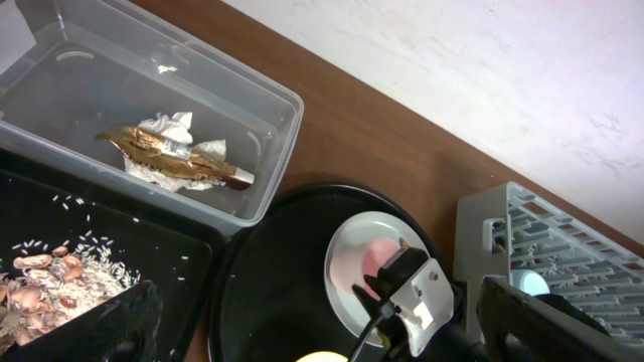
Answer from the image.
The black rectangular tray at (151, 262) is at a depth of 36.5cm.
The tissue at (173, 125) is at a depth of 38.4cm.
The surface at (326, 41) is at a depth of 57.9cm.
The surface at (481, 311) is at a depth of 9.5cm.
The surface at (615, 238) is at a depth of 82.1cm.
